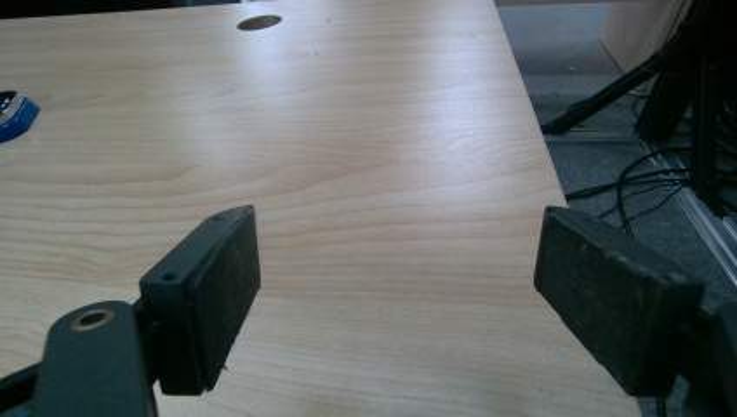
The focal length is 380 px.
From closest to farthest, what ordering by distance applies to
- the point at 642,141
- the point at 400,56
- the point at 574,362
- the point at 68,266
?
the point at 574,362, the point at 68,266, the point at 400,56, the point at 642,141

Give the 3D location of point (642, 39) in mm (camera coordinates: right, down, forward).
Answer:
(1155, -712, 1578)

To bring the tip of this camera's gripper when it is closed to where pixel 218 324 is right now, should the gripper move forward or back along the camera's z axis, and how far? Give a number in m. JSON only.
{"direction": "back", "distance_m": 0.040}

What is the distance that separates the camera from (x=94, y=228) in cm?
19.2

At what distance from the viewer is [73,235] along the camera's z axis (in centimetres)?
19.0

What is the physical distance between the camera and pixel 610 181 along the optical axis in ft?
3.759

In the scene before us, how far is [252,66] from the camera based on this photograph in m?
0.326

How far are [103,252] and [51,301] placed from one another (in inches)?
1.09

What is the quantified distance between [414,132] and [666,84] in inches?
51.19

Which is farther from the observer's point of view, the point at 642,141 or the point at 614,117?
the point at 614,117

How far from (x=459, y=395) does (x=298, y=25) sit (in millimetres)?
384

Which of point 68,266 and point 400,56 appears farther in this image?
point 400,56

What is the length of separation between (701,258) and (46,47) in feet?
4.285

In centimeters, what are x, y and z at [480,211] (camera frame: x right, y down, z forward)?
(5.2, 0.1, 17.4)

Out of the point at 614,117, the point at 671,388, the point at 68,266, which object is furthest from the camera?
the point at 614,117

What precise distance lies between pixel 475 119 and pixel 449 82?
5.2 cm

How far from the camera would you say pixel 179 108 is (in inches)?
11.05

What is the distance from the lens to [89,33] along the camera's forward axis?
0.449 metres

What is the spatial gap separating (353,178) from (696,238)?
1131mm

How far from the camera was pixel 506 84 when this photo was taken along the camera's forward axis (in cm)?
25.7

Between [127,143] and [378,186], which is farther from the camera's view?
[127,143]

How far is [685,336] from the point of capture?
0.061 metres

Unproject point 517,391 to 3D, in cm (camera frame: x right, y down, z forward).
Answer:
(4.6, 5.7, 11.7)

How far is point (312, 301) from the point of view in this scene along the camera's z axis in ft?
0.486

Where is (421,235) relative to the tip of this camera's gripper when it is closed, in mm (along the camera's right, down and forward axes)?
(15, 6, 55)

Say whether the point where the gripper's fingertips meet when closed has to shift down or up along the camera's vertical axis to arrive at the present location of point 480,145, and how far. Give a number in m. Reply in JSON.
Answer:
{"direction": "up", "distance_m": 0.042}

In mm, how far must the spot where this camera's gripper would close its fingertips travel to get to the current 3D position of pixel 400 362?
48
